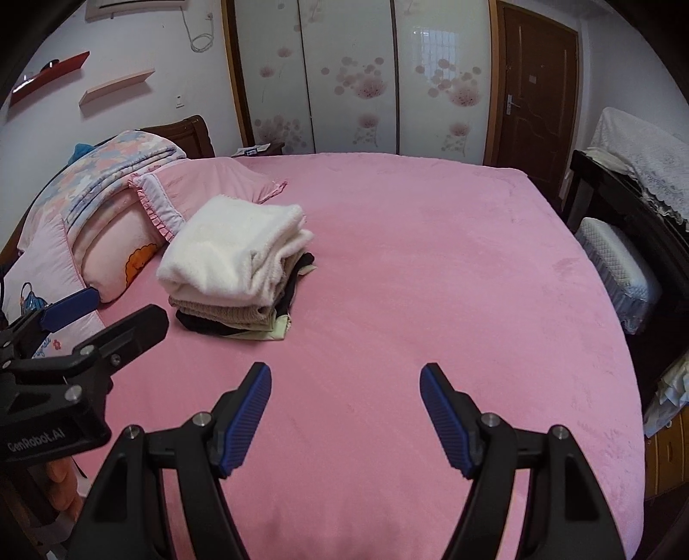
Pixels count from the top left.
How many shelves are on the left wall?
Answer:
Two shelves
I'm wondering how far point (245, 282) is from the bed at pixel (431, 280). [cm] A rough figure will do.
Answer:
Best guess: 40 cm.
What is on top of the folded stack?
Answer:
A white fluffy garment
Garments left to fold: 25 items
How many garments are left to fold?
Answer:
25 items
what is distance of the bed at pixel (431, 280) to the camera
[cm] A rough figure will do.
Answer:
I'd estimate 58 cm.
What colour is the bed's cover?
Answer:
The bed's cover is pink.
